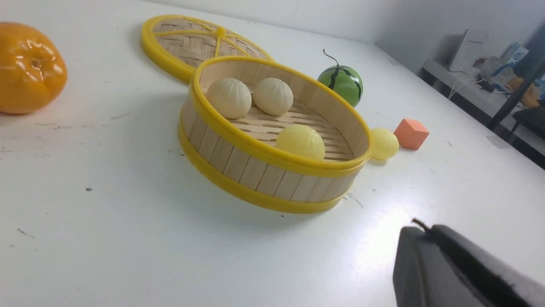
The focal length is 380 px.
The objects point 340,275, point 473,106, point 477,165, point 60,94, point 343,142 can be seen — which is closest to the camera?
point 340,275

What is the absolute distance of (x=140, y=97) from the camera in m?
0.46

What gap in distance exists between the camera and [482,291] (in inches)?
3.37

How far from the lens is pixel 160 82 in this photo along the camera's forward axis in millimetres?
504

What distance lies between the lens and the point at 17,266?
25.1 cm

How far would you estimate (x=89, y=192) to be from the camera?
1.048 feet

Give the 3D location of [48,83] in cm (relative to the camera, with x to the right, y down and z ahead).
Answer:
(-20.3, -6.7, 34.7)

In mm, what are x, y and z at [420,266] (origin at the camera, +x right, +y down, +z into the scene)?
(35, 26, 93)

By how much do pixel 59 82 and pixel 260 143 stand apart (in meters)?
0.20

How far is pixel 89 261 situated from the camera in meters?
0.27

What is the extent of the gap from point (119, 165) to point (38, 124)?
8.5 cm

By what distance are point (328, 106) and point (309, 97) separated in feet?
0.10

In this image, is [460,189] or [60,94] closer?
[60,94]

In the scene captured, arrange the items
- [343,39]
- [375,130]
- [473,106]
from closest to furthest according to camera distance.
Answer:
[375,130] < [343,39] < [473,106]

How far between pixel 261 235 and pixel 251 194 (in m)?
0.04

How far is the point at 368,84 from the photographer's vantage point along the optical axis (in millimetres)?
836

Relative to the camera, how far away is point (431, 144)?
0.70 meters

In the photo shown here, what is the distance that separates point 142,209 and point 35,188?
82mm

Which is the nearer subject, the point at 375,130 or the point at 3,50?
the point at 3,50

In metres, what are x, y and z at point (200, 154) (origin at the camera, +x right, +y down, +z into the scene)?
(-0.076, -0.003, 0.391)

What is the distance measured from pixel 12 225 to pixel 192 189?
0.14 meters

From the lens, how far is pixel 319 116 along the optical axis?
53.8cm
